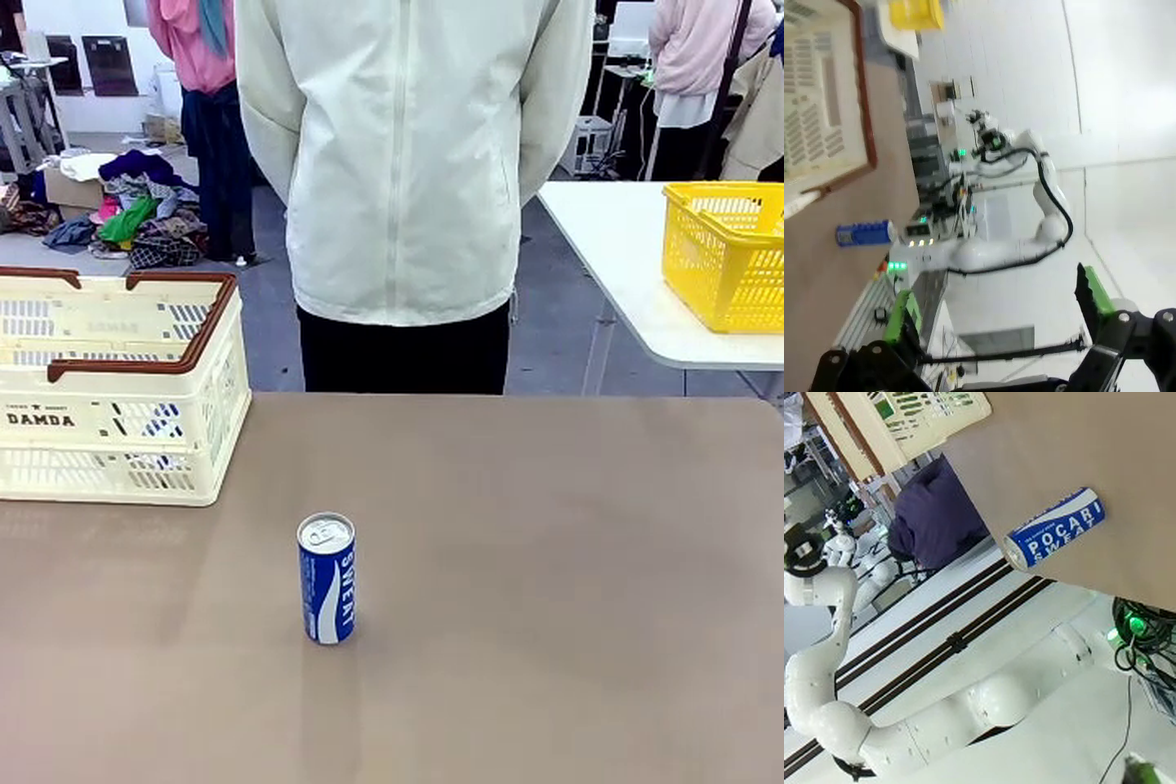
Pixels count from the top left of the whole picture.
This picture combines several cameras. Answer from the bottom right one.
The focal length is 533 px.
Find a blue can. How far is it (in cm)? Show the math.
Location: (1052, 529)
Endpoints: (1043, 512), (1065, 546)
Span in the image = sqrt((1065 - 1043)^2 + (546 - 512)^2) = 40 px
Real span ≈ 5.1 cm
Depth = focal length * real span / span in the image = 533 * 5.1 / 40 = 68.0 cm
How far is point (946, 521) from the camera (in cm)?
228.4
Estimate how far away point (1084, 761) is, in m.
1.457
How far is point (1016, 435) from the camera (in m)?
0.770
